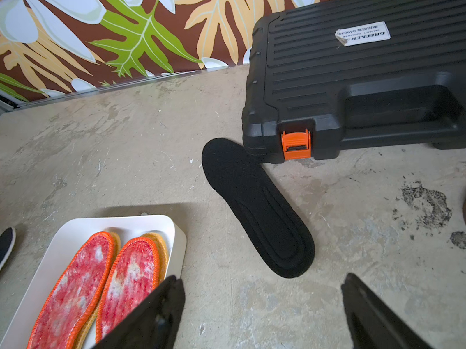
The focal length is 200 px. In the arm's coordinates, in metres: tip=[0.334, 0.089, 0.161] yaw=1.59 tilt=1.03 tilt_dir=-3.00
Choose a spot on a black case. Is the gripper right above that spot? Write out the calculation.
Black case: at (389, 75)
Spot straight below the gripper: (286, 296)
Offset right in the image ≈ 0.142 m
Offset up in the image ≈ 0.209 m
Image right, in the arm's axes = (cos(yaw), sin(yaw)) = (cos(1.59), sin(1.59)) = (-0.019, 1.000)
Image up, in the arm's axes = (-sin(yaw), cos(yaw)) = (-1.000, -0.019)
Move = offset right × image right + offset up × image up = 0.142 × (-0.019, 1.000) + 0.209 × (-1.000, -0.019) = (-0.212, 0.138) m
Goal = tip + move = (0.334, 0.089) + (-0.212, 0.138) = (0.122, 0.227) m
Distance to move = √((-0.212)² + 0.138²) = 0.253 m
Lined up (within 0.02 m)? 0.253 ≥ 0.02, so no
